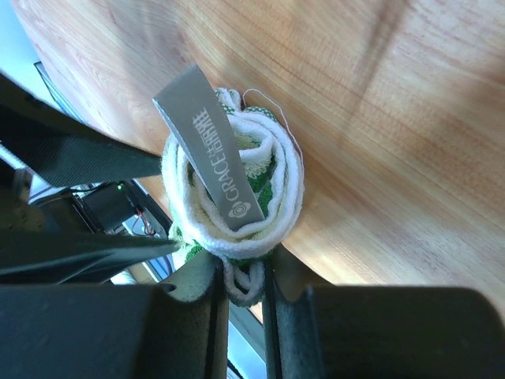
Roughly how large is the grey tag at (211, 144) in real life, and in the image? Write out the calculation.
Actual span: about 4.8 cm
Endpoints: (173, 80), (257, 220)
Span in the image = sqrt((257 - 173)^2 + (220 - 80)^2) = 163 px
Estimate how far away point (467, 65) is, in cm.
6.5
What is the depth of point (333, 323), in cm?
3.4
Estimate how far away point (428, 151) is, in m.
0.082
